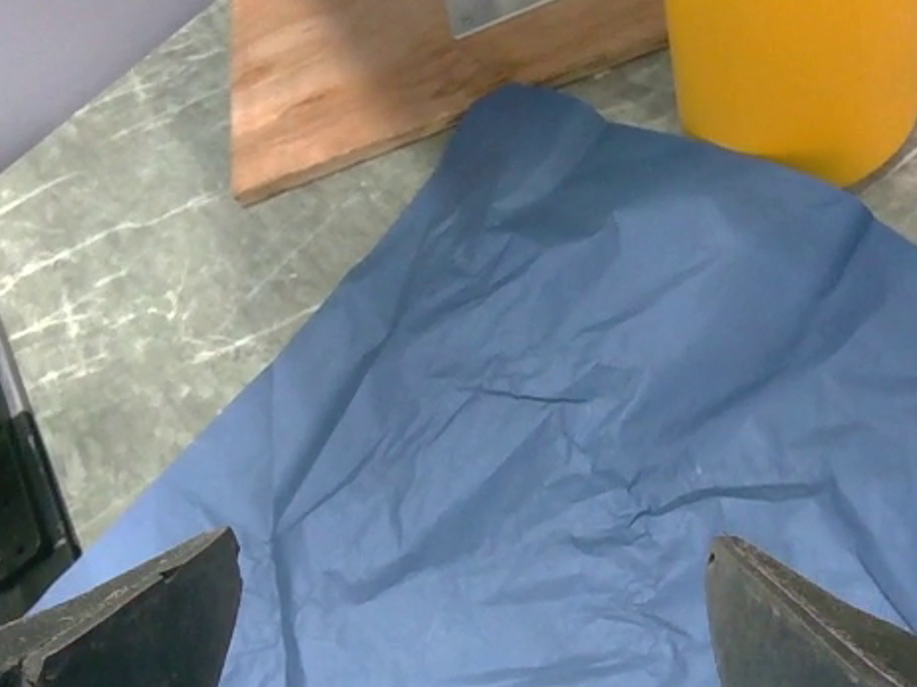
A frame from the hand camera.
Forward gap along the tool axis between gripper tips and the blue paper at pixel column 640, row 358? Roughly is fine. Close to 9 inches.
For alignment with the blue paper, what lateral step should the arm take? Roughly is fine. Looks like 3 inches right.
